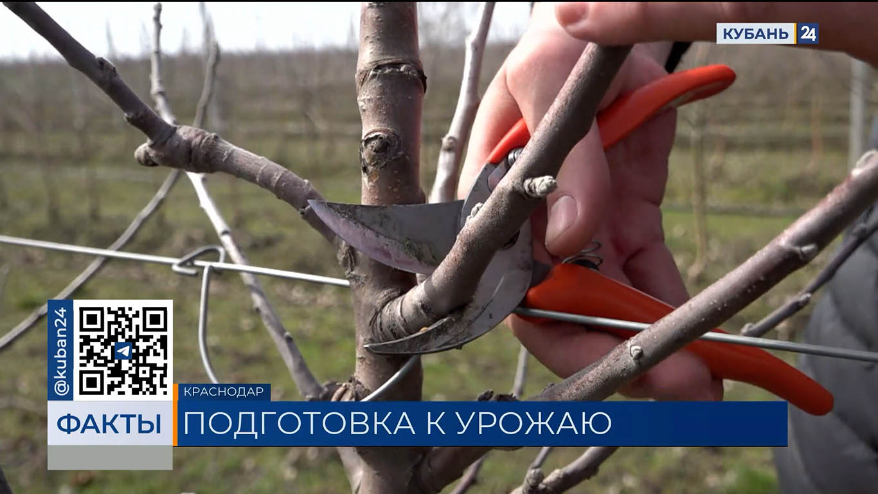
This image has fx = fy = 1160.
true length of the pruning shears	21.9 cm
